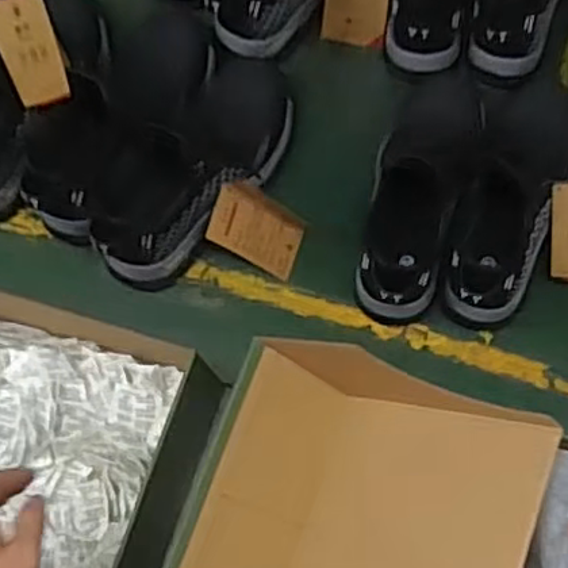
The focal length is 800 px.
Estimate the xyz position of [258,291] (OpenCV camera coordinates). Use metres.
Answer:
(-0.024, 0.011, 0.865)

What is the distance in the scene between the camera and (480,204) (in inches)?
31.25

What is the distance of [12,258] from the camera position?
107.9 cm

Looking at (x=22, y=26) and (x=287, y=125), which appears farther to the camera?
(x=287, y=125)

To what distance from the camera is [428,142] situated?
83.7cm

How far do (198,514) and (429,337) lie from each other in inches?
14.38

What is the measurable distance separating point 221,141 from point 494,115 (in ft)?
0.94

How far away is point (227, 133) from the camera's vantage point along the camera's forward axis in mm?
897

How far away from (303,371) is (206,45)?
1.612 feet

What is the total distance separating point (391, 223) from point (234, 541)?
1.244ft

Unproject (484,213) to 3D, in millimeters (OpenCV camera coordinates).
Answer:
(200, -69, 792)

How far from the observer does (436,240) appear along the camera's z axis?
0.80 m

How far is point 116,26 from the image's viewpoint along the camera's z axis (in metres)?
1.02

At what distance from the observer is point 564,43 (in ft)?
3.06

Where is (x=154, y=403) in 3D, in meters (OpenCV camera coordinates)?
(-0.119, 0.114, 0.766)

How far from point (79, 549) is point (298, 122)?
53.7cm

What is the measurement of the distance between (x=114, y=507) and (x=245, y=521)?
0.23 meters

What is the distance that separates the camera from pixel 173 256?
0.88 metres

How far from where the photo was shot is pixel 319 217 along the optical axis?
968 mm
